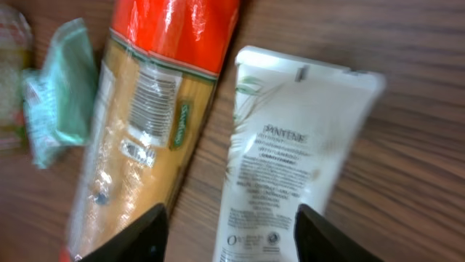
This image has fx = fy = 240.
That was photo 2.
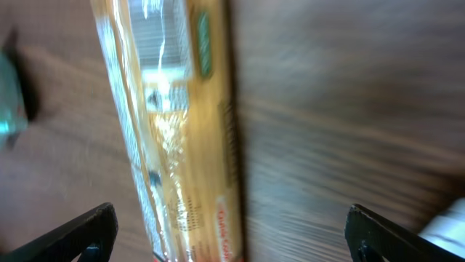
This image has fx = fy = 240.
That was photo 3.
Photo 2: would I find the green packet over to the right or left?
Left.

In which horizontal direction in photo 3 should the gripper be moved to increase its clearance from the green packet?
Right.

